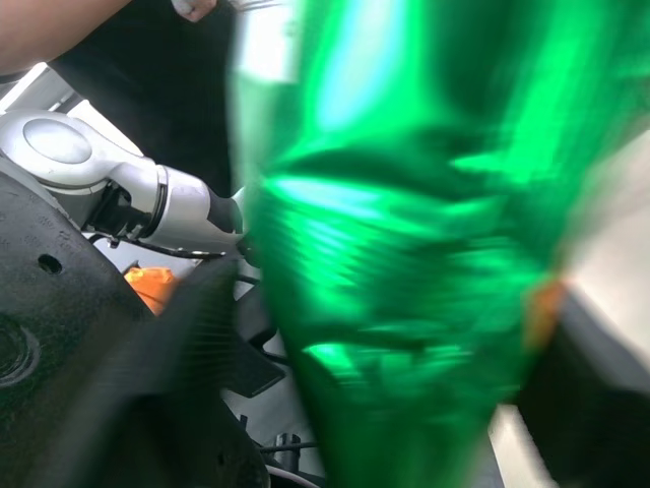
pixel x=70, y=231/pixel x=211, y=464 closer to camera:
Pixel x=211, y=464.
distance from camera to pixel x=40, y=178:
258 mm.
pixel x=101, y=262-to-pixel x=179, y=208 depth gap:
129 mm.
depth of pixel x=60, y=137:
273 mm.
